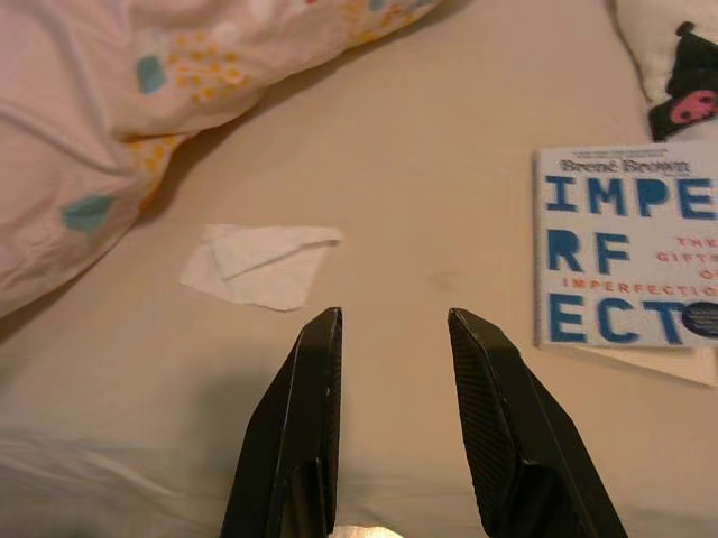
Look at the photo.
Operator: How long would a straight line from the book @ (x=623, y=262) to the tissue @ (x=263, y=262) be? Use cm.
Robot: They're about 27.2 centimetres apart.
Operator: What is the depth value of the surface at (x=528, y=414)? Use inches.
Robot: Roughly 2.9 inches from the viewpoint.
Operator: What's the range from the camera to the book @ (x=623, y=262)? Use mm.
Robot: Maybe 339 millimetres.
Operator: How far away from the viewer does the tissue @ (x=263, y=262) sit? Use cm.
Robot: I'd say 35.1 centimetres.
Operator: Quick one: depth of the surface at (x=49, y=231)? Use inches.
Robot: Somewhere near 11.2 inches.
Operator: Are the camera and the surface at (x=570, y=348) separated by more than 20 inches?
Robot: No.
